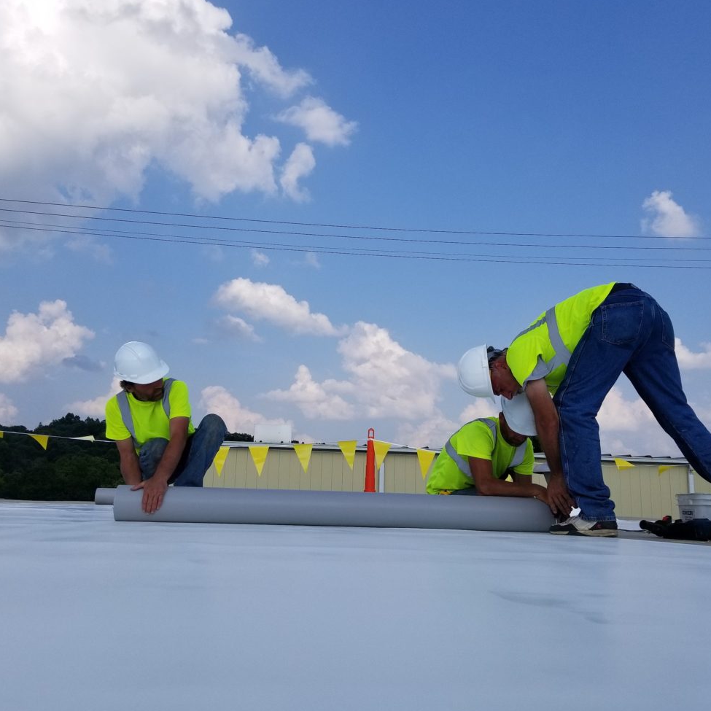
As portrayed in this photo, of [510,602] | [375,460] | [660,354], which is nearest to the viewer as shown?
[510,602]

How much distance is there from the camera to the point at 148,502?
310 centimetres

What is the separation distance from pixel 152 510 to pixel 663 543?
241 cm

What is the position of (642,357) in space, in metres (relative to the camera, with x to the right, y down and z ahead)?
(1.54, 0.01, 3.37)

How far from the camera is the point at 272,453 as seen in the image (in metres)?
14.5

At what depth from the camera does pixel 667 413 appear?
3.29 metres

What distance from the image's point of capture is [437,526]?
3.23 meters

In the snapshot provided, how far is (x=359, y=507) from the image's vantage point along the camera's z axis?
3.23 metres

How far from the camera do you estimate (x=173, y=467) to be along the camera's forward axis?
3.23 metres

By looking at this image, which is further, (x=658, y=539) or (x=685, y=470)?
(x=685, y=470)

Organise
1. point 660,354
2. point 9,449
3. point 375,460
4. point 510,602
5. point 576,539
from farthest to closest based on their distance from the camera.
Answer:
point 9,449 > point 375,460 > point 660,354 > point 576,539 > point 510,602

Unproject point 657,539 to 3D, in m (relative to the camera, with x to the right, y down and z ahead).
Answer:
(1.49, 0.91, 3.11)

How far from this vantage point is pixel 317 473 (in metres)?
14.5

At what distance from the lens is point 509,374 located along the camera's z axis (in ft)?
11.2

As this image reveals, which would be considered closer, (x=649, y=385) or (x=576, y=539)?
(x=576, y=539)

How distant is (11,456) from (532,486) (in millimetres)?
22195

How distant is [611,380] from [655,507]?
43.2 feet

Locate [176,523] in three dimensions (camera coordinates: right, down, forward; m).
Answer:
(-0.89, 0.84, 3.16)

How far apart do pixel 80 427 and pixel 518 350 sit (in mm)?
22890

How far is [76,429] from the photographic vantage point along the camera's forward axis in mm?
22955

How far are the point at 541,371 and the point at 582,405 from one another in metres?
0.26

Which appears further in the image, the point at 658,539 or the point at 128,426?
the point at 128,426

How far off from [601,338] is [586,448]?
0.55 meters
